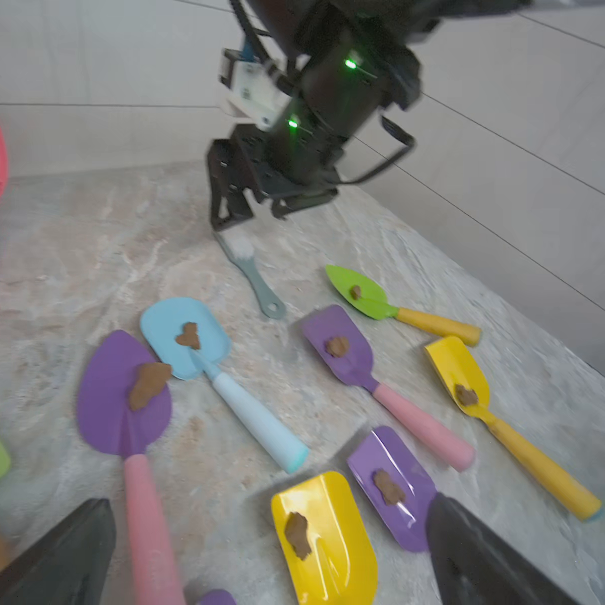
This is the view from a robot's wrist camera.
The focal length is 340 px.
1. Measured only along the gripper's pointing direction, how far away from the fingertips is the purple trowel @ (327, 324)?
Around 273 millimetres to go.
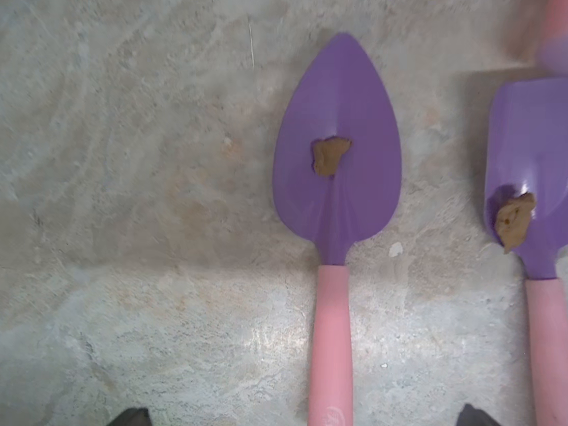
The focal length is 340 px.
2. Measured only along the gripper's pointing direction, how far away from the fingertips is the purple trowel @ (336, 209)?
Around 111 millimetres to go.
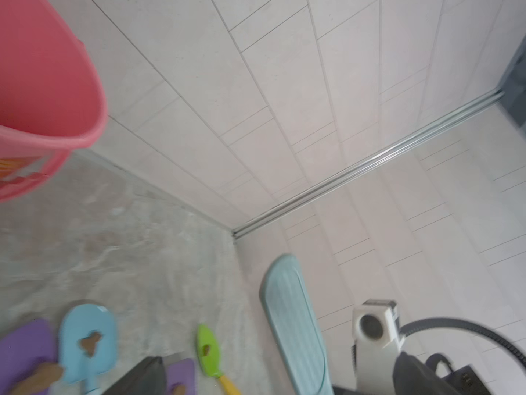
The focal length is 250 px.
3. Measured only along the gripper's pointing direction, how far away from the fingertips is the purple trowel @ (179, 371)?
Around 201 millimetres to go.
